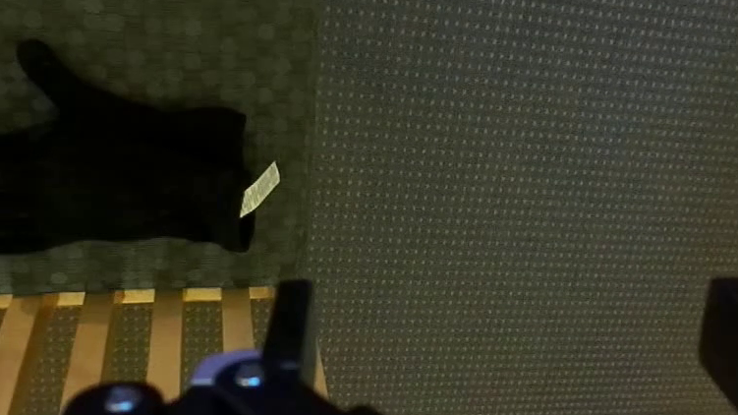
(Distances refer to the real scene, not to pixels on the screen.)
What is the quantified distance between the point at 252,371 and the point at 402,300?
1.48m

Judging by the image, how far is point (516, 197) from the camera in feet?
5.01

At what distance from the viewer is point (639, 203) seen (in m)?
1.60

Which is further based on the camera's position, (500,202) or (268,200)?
(500,202)

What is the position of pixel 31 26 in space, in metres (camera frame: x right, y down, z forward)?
(-0.262, -0.141, 0.572)

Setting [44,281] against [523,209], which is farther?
[523,209]

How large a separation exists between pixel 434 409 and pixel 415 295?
0.34 m

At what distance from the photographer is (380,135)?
140.6cm

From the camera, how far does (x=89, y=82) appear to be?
59.7 centimetres

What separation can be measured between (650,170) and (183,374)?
1.24m

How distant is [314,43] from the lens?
2.076 ft

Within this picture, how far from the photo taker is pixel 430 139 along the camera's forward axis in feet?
4.70

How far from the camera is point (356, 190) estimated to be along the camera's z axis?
144.7 centimetres

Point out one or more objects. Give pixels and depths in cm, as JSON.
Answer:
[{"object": "white tag", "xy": [258, 189], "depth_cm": 63.0}, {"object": "black glove", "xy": [108, 173], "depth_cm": 57.2}]

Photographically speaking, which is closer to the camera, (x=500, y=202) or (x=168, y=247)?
(x=168, y=247)

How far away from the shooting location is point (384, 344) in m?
1.62

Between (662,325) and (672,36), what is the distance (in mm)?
717

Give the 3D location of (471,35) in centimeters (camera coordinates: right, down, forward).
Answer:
(19.1, -32.0, 135.9)
